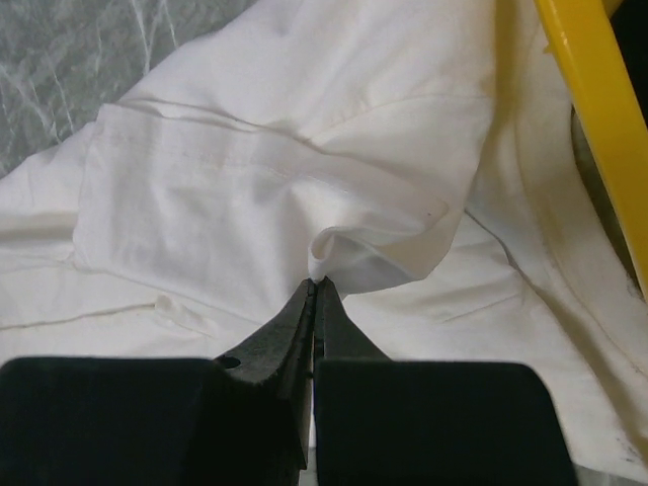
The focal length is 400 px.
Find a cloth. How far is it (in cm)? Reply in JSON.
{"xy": [311, 141], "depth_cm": 19.0}
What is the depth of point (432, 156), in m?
0.168
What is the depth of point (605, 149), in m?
0.106
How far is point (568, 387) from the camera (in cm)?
19.2
